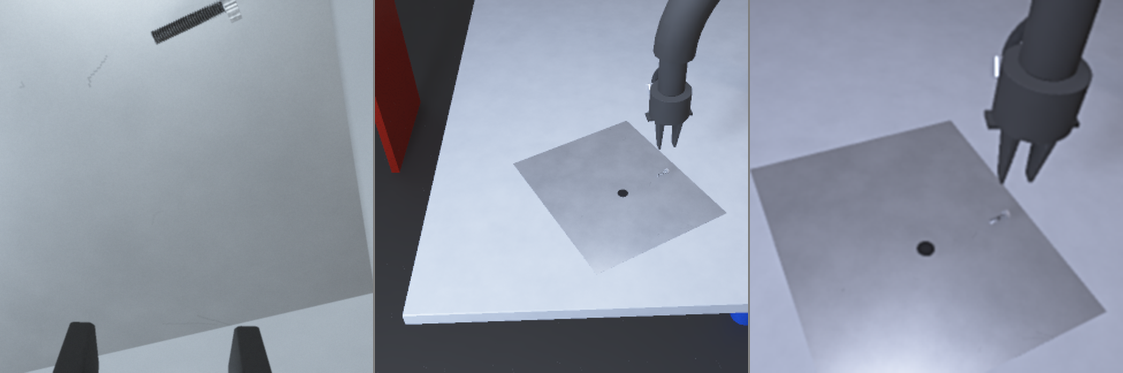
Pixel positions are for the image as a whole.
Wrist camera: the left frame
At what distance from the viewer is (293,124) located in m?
0.199

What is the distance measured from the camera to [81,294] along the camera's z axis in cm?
25.1

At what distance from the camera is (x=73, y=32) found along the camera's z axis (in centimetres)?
17.5

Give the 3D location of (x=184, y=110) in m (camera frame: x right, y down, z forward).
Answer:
(-0.001, -0.028, 0.194)

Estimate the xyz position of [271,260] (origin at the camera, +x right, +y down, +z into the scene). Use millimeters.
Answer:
(39, 35, 242)

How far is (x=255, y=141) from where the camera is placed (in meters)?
0.203

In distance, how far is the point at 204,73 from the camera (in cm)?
18.5

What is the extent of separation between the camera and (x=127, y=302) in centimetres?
25.6

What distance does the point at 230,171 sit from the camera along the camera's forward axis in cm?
21.1

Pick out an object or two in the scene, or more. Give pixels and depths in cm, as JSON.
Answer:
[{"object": "bolt", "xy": [197, 20], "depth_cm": 16.6}]

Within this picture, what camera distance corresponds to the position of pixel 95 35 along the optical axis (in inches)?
6.92
